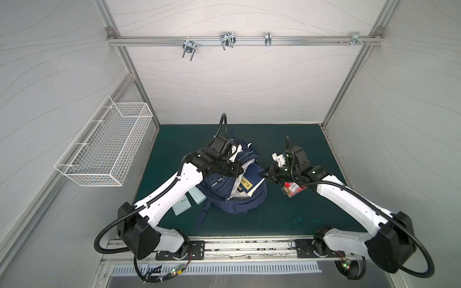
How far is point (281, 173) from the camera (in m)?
0.688
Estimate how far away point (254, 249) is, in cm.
76.9
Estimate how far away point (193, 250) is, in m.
0.748
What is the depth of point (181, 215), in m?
0.848
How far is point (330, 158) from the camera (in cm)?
108.2
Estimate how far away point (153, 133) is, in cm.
122.7
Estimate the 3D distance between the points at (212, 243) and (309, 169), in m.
0.533
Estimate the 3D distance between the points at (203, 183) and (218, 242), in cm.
26.7
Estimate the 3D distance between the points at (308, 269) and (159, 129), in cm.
115.9
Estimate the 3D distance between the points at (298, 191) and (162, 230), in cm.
66.5
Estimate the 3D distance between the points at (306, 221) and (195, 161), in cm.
63.7
